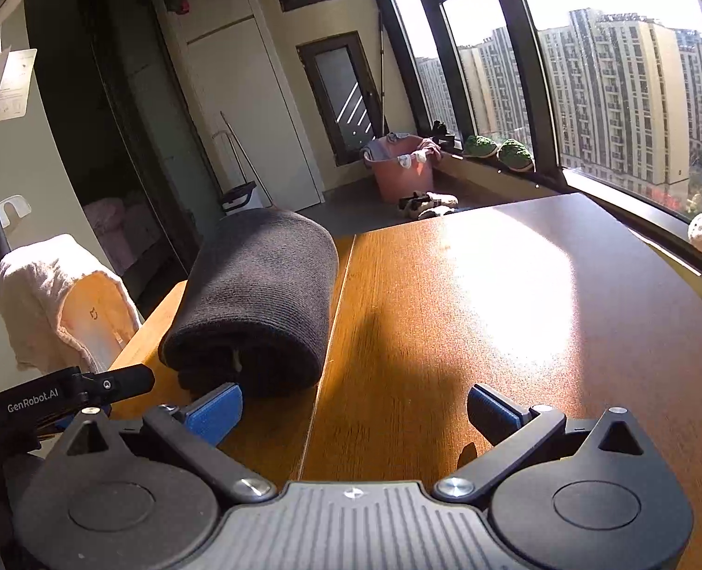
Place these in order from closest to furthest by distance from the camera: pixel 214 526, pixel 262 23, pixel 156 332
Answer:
pixel 214 526 < pixel 156 332 < pixel 262 23

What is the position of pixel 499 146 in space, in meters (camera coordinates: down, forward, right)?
(-0.671, 1.467, 0.708)

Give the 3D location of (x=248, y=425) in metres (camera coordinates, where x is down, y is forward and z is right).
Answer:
(0.077, 0.174, -0.057)

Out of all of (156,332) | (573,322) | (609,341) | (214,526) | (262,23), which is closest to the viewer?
(214,526)

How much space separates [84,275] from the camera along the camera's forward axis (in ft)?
0.90

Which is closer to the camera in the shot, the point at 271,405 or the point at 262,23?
the point at 271,405

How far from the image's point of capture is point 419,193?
5.539ft

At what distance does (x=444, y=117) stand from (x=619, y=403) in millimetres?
2174

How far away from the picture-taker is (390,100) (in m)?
2.13

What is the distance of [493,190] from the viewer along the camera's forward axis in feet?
4.99

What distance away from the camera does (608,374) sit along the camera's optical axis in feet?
0.41

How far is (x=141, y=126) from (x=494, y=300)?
1.58m

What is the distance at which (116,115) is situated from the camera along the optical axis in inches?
43.65

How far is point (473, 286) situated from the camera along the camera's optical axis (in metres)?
0.22

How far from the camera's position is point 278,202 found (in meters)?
2.24

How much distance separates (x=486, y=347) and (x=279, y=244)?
132 millimetres

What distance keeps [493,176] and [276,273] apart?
1.56m

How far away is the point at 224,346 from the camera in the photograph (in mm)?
167

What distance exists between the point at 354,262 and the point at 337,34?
7.463 ft

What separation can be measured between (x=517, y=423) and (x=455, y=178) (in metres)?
1.94

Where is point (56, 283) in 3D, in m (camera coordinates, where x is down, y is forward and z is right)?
(-0.006, 0.255, -0.295)

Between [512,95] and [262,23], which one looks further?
[262,23]

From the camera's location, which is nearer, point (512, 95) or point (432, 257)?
point (432, 257)
